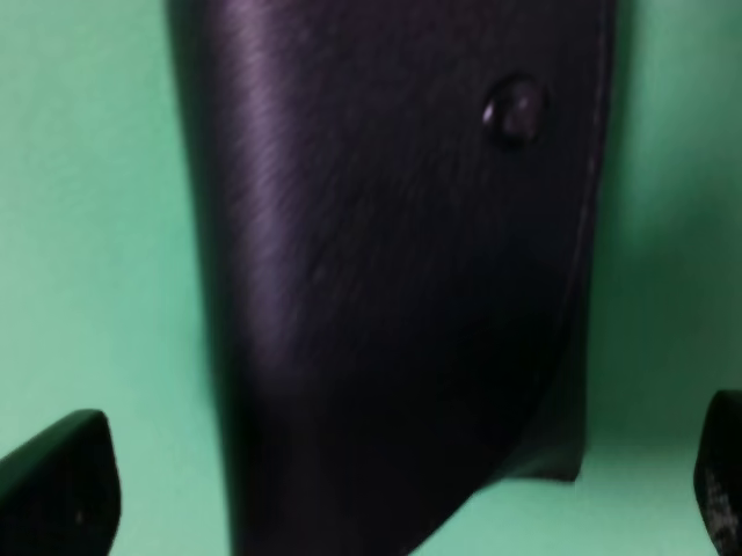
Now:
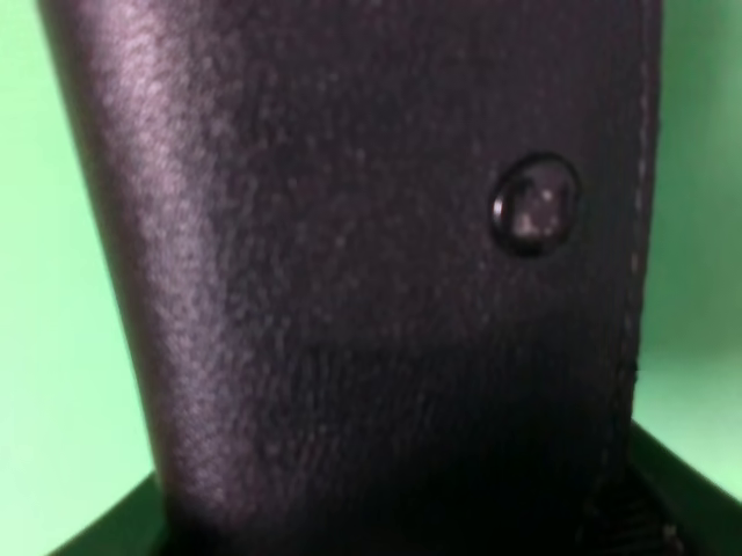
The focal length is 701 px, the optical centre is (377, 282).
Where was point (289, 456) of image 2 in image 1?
moved
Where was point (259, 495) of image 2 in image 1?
moved
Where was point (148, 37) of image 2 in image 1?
out of view
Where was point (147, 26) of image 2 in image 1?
out of view
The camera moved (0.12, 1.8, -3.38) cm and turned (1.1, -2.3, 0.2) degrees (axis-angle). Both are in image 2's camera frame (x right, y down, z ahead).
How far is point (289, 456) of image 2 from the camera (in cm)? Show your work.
Same point in image 1: it moved, so can't triangulate
Estimated depth ≈ 7.4 cm
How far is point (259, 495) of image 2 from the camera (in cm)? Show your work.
Same point in image 1: it moved, so can't triangulate
Estimated depth ≈ 7.5 cm
